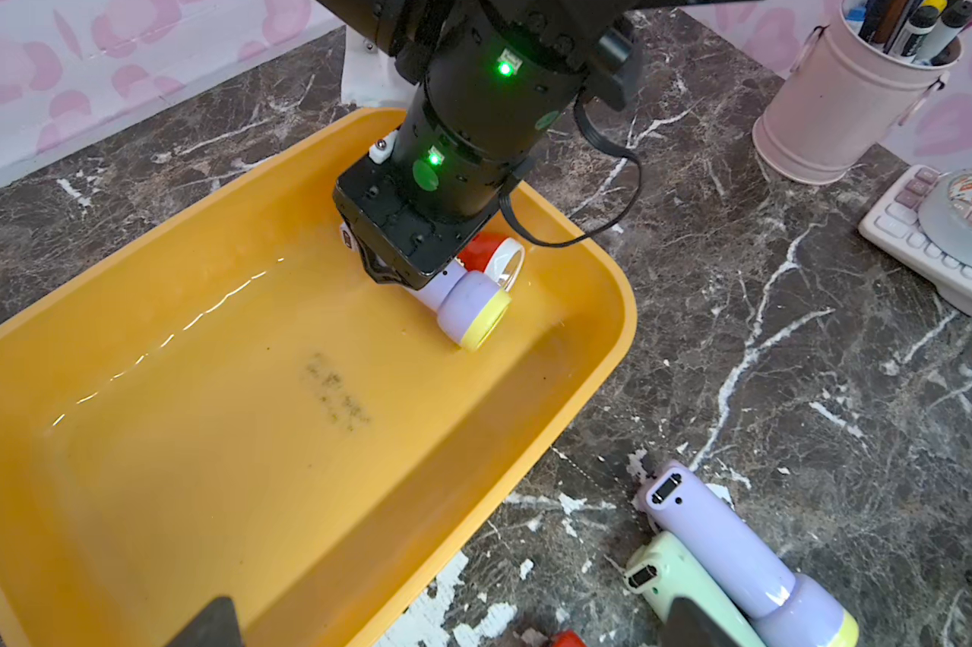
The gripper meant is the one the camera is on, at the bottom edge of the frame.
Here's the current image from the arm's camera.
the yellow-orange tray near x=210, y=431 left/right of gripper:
Left
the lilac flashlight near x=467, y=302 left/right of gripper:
Right
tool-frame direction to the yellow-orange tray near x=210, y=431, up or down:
Down
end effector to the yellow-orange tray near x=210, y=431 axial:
20 centimeters
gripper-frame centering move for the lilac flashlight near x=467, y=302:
1 centimeter to the right / 5 centimeters down
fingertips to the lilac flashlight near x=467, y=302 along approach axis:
24 centimeters
